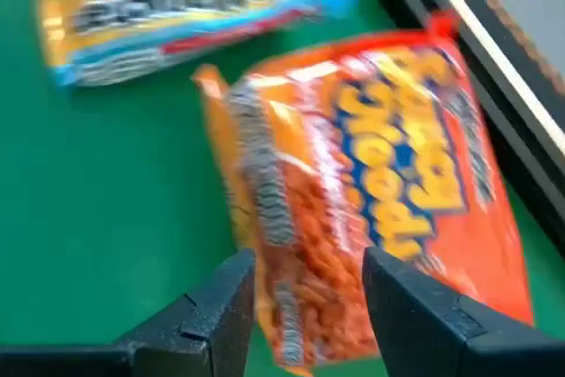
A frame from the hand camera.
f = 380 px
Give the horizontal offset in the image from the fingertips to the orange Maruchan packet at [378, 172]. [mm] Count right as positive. 26
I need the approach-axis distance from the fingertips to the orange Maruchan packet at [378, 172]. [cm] 4.3
